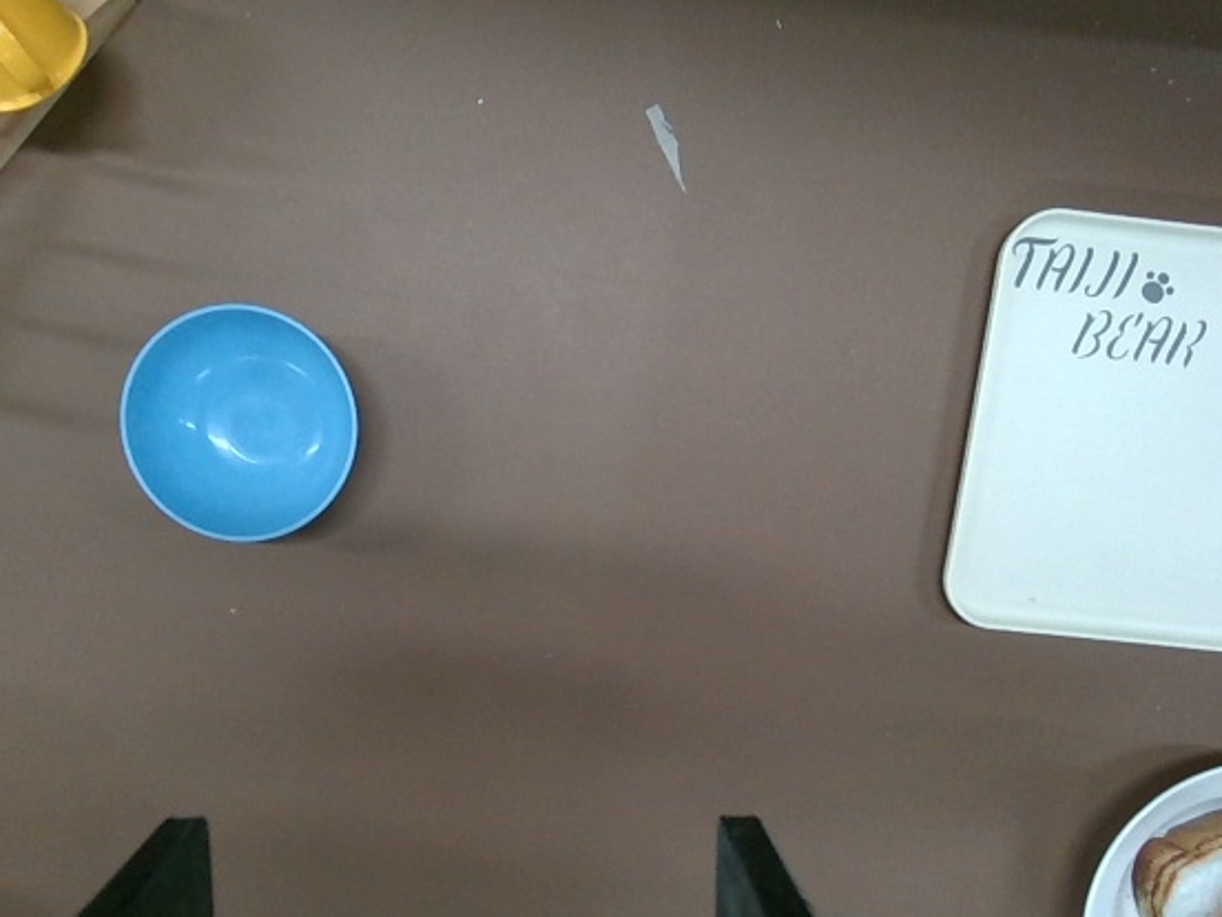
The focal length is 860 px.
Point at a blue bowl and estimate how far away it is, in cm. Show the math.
Location: (237, 419)
Edges: (120, 423), (357, 423)
Span in pixels = 357 − 120 = 237 px
Actual span ≈ 13.6 cm
Depth = focal length × actual span ÷ span in pixels = 860 × 13.6 ÷ 237 = 49.4 cm
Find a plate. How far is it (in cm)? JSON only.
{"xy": [1119, 895], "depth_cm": 57.6}
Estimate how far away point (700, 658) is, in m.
0.564
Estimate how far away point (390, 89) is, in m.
0.515
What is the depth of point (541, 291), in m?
0.532
